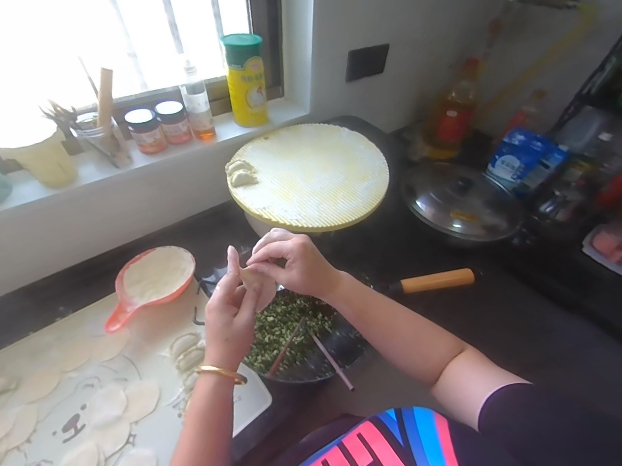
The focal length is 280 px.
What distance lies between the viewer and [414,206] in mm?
804

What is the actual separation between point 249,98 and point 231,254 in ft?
1.792

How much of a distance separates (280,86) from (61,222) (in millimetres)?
720

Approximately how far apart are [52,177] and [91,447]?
528mm

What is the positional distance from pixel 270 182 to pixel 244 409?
1.571 feet

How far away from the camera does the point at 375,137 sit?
86.9 cm

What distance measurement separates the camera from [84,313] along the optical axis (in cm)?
64.4

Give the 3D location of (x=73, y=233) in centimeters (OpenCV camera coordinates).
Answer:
(-62.1, 0.1, 72.3)

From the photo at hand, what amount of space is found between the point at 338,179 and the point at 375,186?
3.67 inches

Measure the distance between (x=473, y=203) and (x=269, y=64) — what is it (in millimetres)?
723

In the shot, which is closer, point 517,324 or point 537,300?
point 537,300

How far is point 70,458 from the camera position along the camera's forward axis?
18.11 inches

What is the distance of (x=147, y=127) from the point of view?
65.2cm

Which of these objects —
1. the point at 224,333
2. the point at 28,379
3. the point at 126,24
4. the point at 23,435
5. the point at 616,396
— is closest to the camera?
the point at 224,333

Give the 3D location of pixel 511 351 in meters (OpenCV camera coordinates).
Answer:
(0.693, 0.409, 0.956)

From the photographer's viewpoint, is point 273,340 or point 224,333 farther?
point 273,340

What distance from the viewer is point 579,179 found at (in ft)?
3.054

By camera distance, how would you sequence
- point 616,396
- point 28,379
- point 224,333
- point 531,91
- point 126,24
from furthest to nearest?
1. point 531,91
2. point 616,396
3. point 126,24
4. point 28,379
5. point 224,333

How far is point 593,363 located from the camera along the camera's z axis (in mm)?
772

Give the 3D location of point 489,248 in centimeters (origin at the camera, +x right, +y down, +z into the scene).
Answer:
(54.8, 4.8, 84.7)

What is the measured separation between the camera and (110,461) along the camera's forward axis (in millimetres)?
468

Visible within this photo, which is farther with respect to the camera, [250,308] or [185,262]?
[185,262]

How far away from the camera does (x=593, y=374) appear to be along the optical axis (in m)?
0.783
